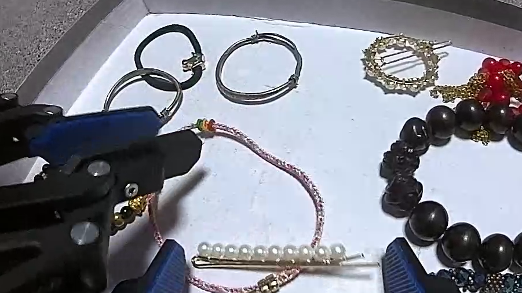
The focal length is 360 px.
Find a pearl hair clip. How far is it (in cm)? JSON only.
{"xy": [210, 255], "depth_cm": 12.8}
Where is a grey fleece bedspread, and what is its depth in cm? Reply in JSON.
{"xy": [1, 14], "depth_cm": 28.6}
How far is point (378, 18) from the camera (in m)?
0.183
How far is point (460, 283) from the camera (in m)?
0.113
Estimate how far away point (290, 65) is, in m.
0.184
